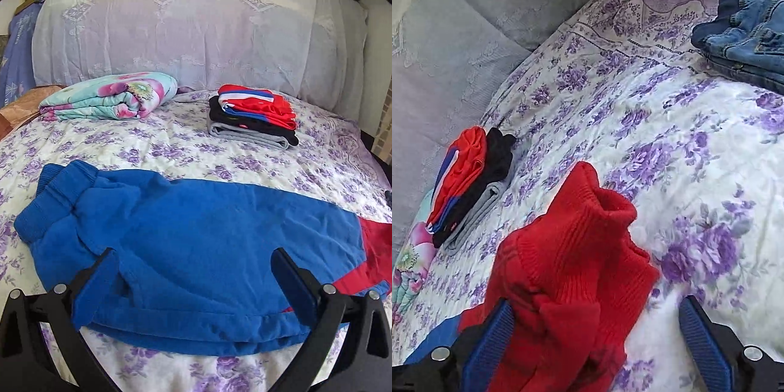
How far is the red ribbed cuffs near <570, 282> from me, looking through this camera?
=> 0.105 metres.
Relative to the surface at <618, 347>, how far back does the surface at <649, 200> sit?
=> 0.057 metres.
Could you check if the surface at <768, 212> is closer to the camera than 0.04 metres?
=> No.
